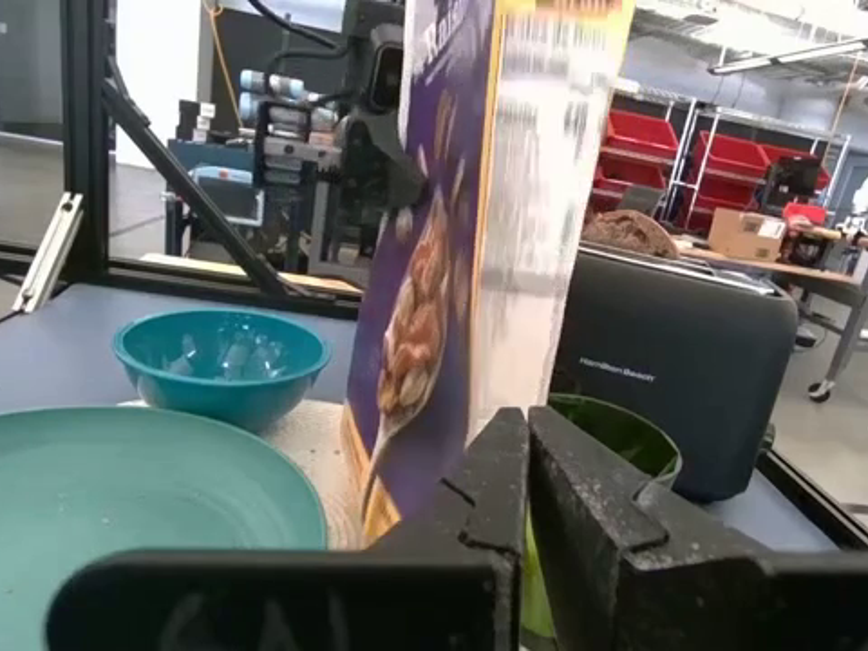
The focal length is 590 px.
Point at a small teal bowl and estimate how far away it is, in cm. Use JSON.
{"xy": [223, 364], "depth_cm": 48.2}
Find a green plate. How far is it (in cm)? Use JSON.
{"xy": [31, 490], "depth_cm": 32.6}
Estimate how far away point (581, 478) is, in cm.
7.4
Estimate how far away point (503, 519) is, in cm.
6.3
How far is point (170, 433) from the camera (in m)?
0.372
